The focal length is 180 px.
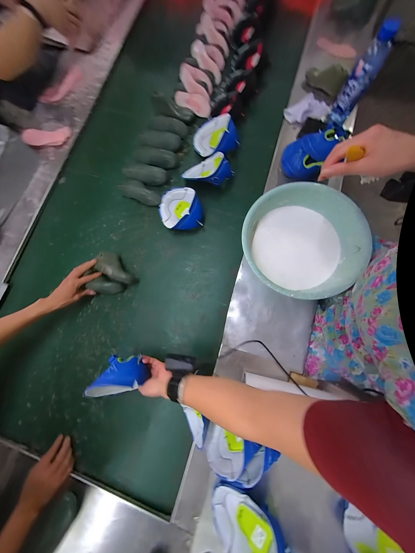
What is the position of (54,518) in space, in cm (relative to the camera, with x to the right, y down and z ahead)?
(-39.2, 61.9, 45.2)

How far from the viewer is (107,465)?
511mm

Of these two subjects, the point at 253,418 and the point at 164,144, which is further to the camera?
the point at 164,144

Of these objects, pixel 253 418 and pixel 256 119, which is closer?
pixel 253 418

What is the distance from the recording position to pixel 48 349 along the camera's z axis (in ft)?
1.971

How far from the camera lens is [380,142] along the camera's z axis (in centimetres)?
26.8

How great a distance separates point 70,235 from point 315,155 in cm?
87.5

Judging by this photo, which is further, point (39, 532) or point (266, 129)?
point (266, 129)

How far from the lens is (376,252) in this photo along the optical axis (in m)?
0.426

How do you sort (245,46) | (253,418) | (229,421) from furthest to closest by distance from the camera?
(245,46) → (229,421) → (253,418)

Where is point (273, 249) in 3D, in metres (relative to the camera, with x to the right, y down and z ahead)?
(0.204, -0.082, 0.545)

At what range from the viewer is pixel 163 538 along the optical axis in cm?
45.1

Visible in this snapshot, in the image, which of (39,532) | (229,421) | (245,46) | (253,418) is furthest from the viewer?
(245,46)

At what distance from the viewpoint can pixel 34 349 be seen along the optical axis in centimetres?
60.0

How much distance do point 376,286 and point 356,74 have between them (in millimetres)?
735

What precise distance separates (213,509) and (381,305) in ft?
2.055

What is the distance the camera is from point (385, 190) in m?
0.320

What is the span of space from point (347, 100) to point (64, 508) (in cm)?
145.8

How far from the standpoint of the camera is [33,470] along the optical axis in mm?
491

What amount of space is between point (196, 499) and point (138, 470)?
0.176m

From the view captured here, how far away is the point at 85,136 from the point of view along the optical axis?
2.338 ft

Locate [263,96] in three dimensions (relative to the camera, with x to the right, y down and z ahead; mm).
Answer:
(221, -715, 701)

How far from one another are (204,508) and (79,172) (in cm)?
115.3
